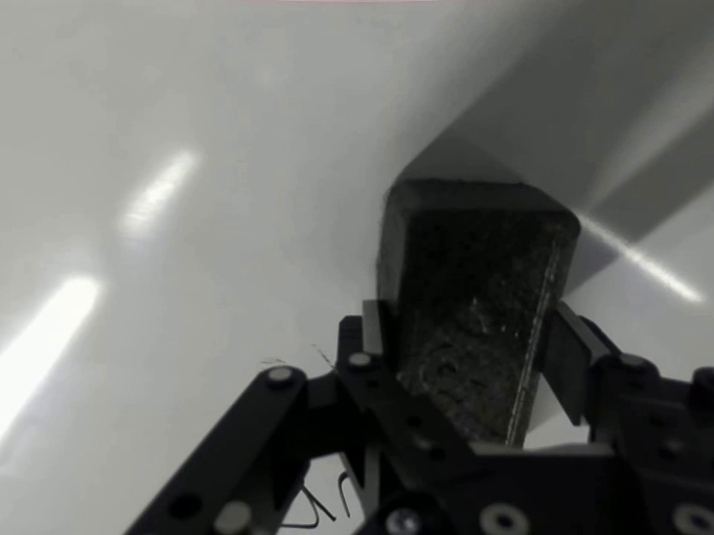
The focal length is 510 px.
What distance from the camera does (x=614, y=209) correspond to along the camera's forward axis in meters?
0.180

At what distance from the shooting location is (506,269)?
0.469 feet

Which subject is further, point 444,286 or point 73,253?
point 73,253

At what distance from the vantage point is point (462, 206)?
0.138 m

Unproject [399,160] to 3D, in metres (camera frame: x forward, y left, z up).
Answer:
(0.173, -0.014, 0.036)

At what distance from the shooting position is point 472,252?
14.0 cm

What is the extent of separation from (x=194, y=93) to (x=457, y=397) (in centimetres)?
12.6

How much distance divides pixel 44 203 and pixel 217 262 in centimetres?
6.0

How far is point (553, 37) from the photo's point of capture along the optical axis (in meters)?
0.157

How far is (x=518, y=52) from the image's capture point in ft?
0.523

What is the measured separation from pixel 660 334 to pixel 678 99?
88 mm

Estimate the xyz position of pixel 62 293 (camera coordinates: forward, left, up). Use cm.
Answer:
(18.7, 10.8, -0.9)

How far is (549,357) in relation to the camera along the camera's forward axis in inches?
6.01

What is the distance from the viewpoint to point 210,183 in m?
0.174

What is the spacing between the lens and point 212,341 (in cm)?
19.7

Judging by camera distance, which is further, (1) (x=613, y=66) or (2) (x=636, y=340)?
(2) (x=636, y=340)

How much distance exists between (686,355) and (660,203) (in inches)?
2.55

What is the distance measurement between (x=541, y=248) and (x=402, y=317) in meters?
0.043

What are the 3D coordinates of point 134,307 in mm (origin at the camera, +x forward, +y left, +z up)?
(191, 83, -15)

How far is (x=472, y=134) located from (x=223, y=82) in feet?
0.270
